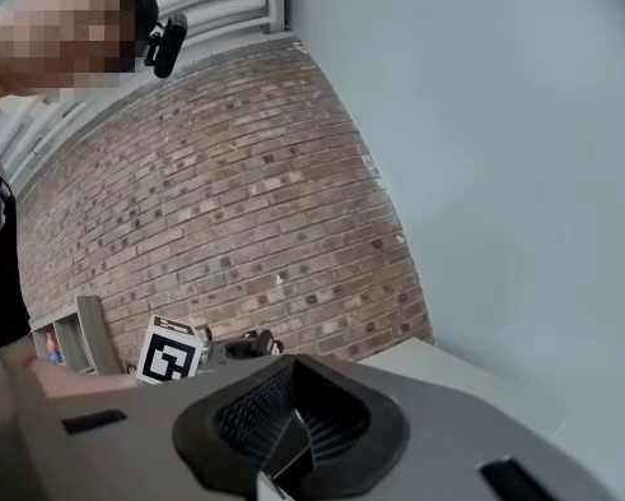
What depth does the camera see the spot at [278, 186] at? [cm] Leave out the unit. 72.9
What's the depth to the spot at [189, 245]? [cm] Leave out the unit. 66.4
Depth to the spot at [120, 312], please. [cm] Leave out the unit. 59.0
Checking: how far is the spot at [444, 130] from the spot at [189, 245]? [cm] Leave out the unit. 91.1
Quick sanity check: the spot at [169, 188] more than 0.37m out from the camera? Yes.
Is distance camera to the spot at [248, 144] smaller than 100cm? Yes.
